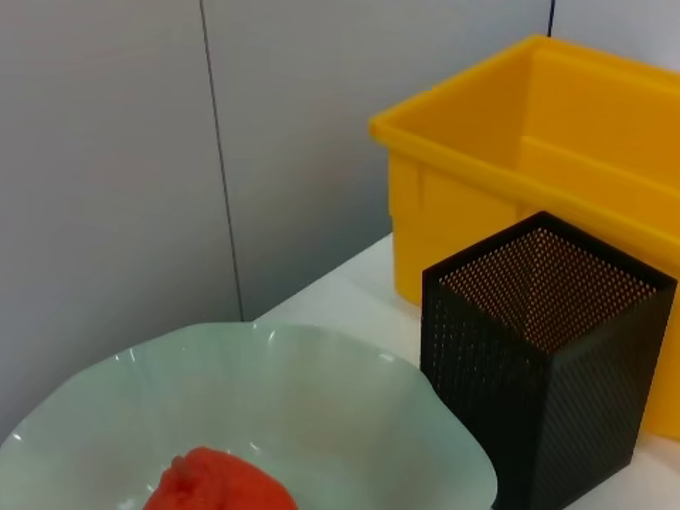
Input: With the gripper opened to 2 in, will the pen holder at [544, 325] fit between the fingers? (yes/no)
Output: no
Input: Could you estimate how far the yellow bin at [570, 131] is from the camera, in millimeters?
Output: ~517 mm
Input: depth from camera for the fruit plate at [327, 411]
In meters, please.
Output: ~0.422 m
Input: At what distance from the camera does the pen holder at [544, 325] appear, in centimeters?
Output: ~42.4 cm
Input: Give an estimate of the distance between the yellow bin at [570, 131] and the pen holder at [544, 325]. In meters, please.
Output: ~0.157 m
